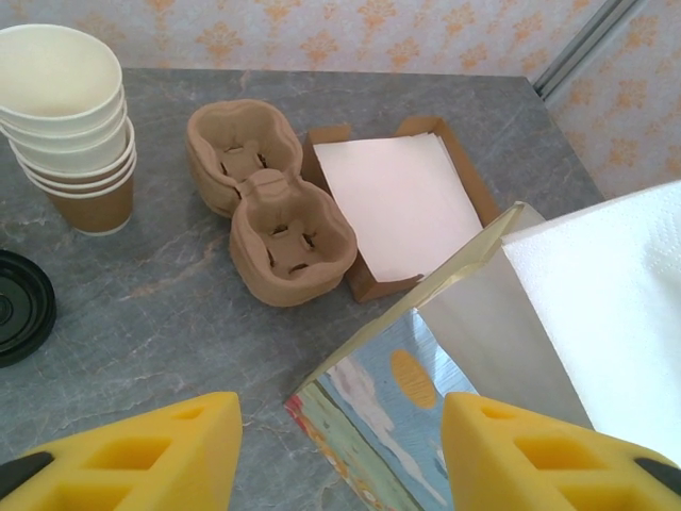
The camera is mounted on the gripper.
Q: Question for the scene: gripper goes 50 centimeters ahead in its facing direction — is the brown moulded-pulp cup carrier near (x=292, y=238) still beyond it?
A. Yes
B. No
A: B.
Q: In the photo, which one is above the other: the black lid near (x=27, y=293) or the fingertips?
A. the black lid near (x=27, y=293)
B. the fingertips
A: A.
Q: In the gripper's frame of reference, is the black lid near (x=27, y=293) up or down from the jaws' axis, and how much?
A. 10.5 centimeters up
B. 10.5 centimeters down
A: B.
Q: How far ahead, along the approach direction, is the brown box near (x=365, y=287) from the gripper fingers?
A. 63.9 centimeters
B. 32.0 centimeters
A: B.
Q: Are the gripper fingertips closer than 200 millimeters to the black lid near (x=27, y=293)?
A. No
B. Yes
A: A.
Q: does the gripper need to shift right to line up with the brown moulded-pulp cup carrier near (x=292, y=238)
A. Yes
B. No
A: B.
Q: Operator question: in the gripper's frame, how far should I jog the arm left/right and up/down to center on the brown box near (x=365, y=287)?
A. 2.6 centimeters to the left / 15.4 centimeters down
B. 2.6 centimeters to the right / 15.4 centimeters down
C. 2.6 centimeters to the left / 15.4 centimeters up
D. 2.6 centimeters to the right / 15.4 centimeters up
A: B.
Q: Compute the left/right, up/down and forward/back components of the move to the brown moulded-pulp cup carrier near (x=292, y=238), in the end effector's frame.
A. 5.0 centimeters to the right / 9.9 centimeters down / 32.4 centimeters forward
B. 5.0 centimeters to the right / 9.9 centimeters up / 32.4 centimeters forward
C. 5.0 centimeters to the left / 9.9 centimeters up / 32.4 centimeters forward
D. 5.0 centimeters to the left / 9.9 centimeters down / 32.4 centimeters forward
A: D.
